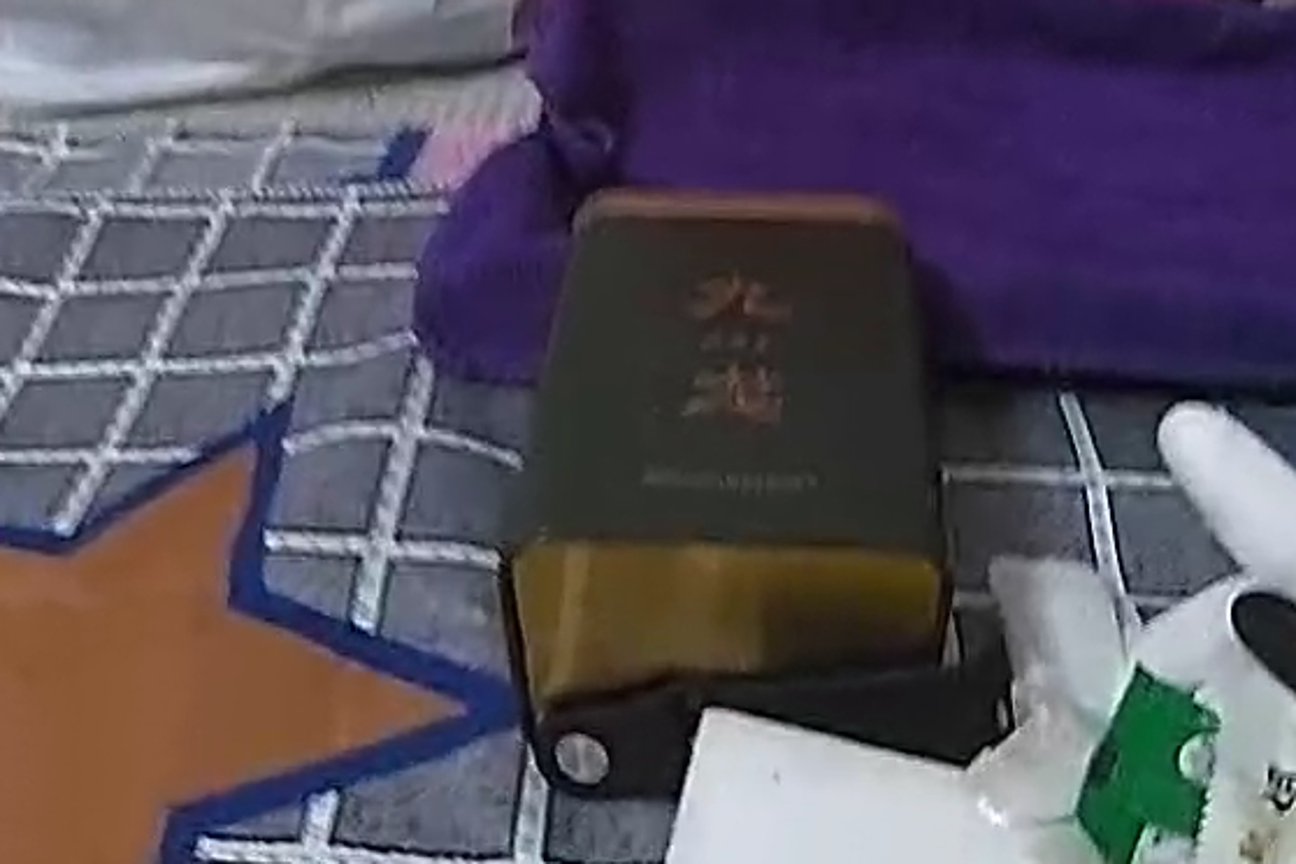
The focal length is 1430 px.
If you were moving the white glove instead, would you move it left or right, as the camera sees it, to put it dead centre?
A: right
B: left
B: left

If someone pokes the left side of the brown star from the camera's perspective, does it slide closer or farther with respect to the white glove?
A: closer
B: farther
A: closer

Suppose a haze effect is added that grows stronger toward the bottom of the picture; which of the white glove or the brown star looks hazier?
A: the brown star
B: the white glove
A: the brown star

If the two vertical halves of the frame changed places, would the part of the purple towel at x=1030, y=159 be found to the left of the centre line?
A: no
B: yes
B: yes

